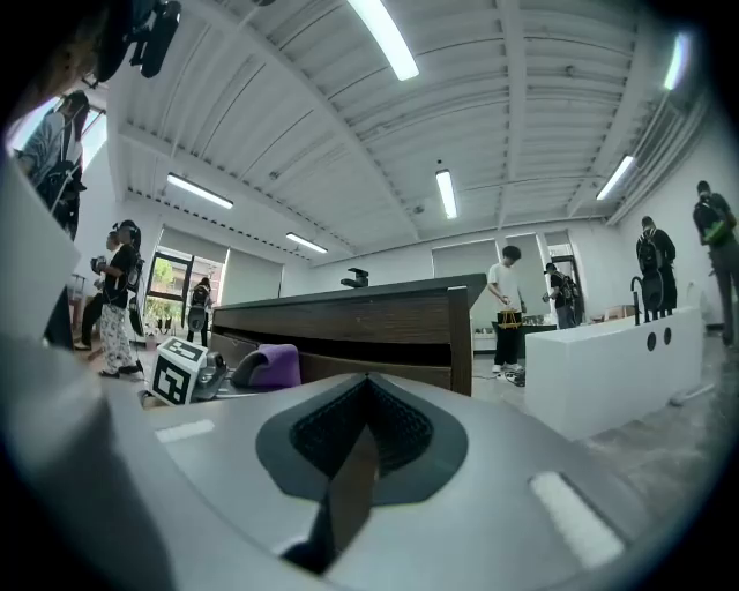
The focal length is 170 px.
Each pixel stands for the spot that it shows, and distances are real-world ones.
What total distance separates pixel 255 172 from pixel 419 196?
2.815m

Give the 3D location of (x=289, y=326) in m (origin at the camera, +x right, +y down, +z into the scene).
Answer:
(-0.133, 0.065, 0.275)

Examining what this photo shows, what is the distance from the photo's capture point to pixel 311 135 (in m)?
1.735

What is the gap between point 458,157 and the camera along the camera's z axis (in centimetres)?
199.0

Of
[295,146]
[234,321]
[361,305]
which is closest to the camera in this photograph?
[361,305]

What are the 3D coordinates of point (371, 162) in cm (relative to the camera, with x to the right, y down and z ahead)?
(3.9, -171.3, 208.4)

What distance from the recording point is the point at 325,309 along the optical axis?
0.239 meters

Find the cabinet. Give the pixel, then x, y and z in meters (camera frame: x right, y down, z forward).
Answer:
[370, 329], at (0.002, 0.049, 0.199)

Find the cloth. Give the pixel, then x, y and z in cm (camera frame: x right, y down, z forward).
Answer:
(271, 366), at (-11.7, 9.6, 18.6)

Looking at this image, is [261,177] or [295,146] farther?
[261,177]

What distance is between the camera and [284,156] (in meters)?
1.996

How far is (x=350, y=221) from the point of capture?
3.721 m

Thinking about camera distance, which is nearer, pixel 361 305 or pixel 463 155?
pixel 361 305

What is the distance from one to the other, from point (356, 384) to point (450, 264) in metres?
4.427

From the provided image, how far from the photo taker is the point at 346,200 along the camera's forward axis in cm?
305.6

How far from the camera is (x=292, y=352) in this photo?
211mm

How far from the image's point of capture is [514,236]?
3.289 meters

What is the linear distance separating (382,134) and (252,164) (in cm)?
194.7

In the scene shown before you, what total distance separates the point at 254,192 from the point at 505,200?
445.6 cm
